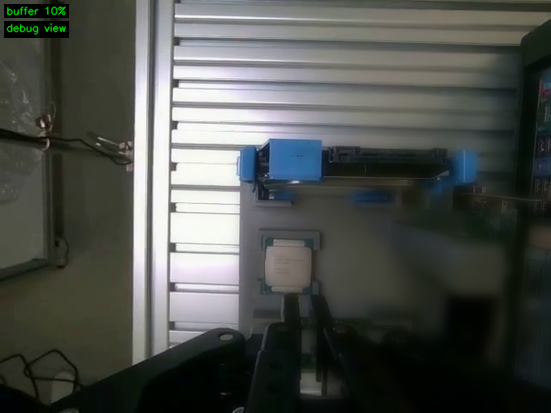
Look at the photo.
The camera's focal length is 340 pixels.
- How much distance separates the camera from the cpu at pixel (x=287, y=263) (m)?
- Approx. 0.310 m.
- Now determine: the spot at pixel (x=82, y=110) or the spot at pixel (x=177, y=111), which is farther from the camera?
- The spot at pixel (x=82, y=110).
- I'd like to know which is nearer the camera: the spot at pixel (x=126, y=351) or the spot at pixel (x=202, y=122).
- The spot at pixel (x=202, y=122).
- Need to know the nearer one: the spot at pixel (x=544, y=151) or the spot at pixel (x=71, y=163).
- The spot at pixel (x=544, y=151).
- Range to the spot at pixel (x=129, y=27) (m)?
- Approx. 1.086 m.
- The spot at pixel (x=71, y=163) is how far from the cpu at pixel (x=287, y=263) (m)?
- Approx. 1.108 m.
